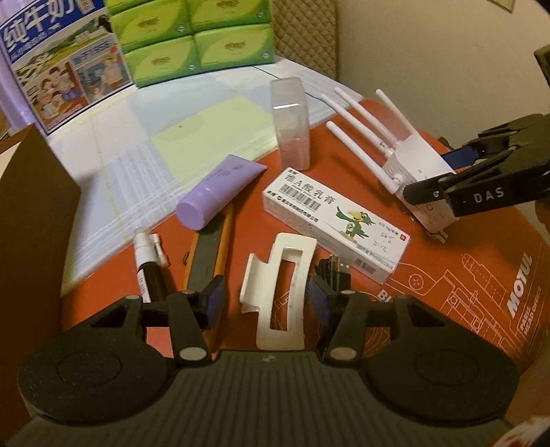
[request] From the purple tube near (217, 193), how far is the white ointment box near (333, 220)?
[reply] ~0.095 m.
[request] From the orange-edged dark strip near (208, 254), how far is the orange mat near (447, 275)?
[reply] ~0.210 m.
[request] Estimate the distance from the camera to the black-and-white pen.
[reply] ~0.190 m.
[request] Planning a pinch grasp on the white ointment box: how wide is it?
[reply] ~0.045 m.
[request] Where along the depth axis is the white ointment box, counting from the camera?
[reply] ~0.197 m.
